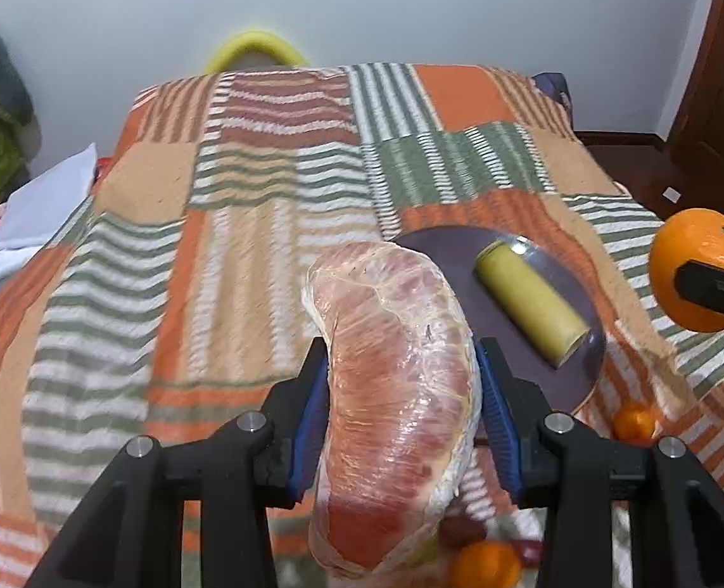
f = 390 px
**Determine the distance from the spot at pixel (378, 262) to the spot at pixel (643, 266). [centimeters]**
33.7 centimetres

**Depth reading at the spot at pixel (549, 495)? [centimeters]**
6.5 centimetres

**By what amount is the spot at pixel (602, 146) deeper than the spot at pixel (536, 9)? [centimeters]**
55.3 centimetres

**Please determine how far apart the spot at pixel (536, 9) and the spot at pixel (602, 146) are. [centimeters]**
87.3 centimetres

